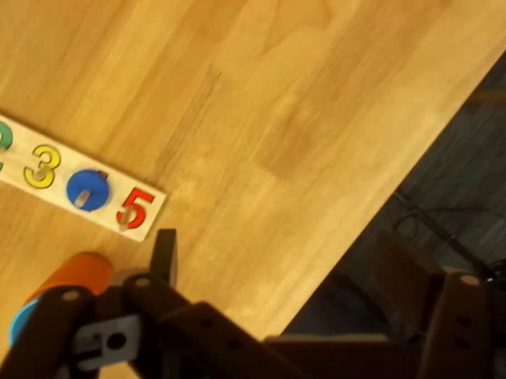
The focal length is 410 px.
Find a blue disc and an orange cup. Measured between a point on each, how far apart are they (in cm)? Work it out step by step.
Blue disc: pixel (87, 190), depth ≈ 36.6 cm
Orange cup: pixel (82, 272), depth ≈ 35.6 cm
Gap across the image ≈ 7.2 cm
Depth gap = 36.6 − 35.6 = 1.0 cm
Straight-line distance = √(gap across the image² + depth gap²) = √(7.2² + 1.0²) = 7.3 cm
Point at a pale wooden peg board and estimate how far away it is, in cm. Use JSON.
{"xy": [40, 164], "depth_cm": 36.7}
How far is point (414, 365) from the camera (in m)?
0.087
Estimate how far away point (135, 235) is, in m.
0.393
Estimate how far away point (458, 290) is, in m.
0.115
